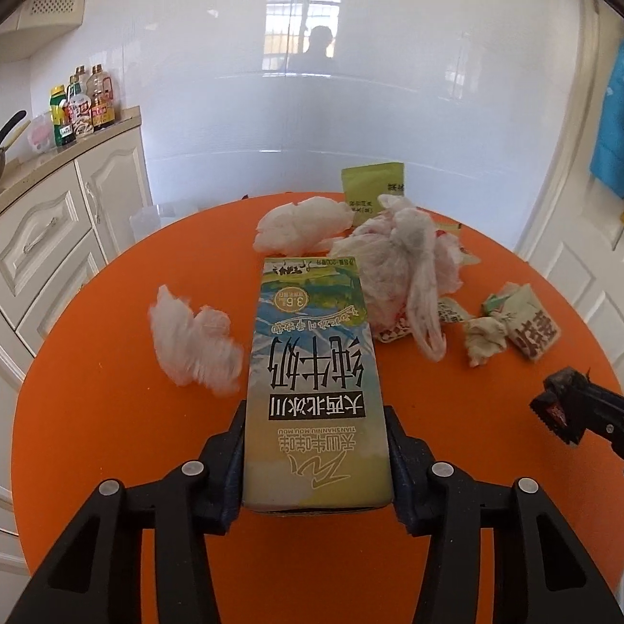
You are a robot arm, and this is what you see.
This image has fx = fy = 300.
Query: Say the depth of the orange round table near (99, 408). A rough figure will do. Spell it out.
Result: Eighteen centimetres.
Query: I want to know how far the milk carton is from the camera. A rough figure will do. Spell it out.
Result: Ten centimetres.
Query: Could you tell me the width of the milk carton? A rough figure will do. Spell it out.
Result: Five centimetres.
